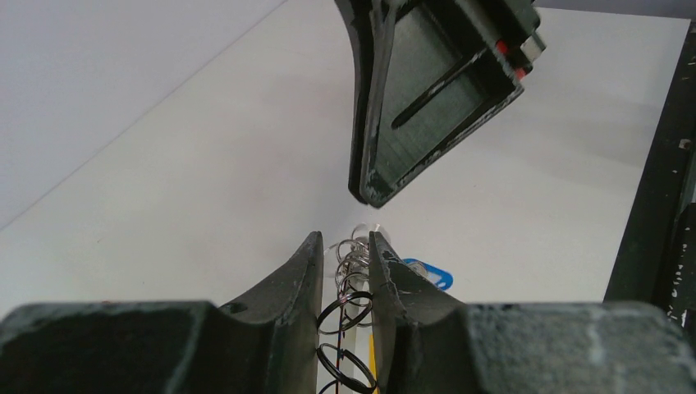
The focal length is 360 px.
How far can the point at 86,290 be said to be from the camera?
409 millimetres

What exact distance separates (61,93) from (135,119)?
10.9cm

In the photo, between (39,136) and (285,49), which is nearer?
(39,136)

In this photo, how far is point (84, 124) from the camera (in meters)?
0.549

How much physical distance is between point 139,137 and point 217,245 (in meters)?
0.297

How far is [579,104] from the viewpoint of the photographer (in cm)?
42.1

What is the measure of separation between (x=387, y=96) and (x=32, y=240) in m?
0.567

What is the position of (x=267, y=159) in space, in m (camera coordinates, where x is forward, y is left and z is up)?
(0.478, 0.112, 0.054)

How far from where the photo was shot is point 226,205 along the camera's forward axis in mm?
443

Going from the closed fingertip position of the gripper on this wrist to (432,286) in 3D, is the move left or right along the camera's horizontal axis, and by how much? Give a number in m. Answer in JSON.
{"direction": "right", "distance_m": 0.023}

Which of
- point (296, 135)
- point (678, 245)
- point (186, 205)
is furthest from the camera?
point (296, 135)

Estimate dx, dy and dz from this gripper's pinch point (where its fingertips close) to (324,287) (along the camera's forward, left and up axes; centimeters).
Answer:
(19.8, 2.4, -6.9)

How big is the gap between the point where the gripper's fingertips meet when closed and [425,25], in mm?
99

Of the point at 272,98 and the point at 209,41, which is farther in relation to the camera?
the point at 209,41

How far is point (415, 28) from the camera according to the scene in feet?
0.495

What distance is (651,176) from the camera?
0.350 metres

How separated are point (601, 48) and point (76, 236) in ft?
2.445

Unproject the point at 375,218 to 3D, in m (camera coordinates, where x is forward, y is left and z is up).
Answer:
(0.385, -0.027, -0.020)

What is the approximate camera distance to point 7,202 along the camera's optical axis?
504mm

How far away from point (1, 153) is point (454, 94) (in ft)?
2.033

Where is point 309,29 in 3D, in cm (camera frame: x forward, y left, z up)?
(67.5, 7.9, 32.5)

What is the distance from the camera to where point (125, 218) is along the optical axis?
1.531ft

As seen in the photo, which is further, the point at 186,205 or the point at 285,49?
the point at 285,49

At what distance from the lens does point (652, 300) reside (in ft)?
0.941

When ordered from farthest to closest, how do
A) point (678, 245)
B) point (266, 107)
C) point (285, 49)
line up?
point (285, 49), point (266, 107), point (678, 245)

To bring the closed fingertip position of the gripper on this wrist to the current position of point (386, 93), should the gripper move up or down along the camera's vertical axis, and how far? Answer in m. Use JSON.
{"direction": "up", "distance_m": 0.063}

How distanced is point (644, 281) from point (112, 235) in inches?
22.80
